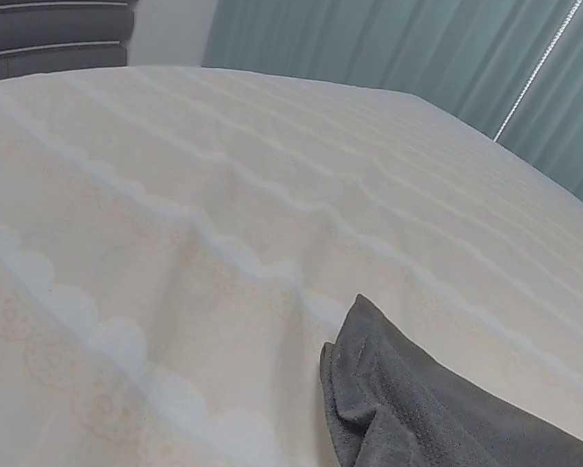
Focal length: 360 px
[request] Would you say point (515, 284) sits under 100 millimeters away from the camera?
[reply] No
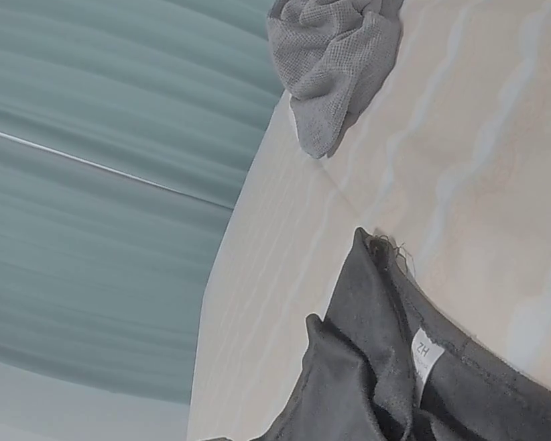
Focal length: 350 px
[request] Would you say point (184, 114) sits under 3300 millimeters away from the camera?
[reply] Yes
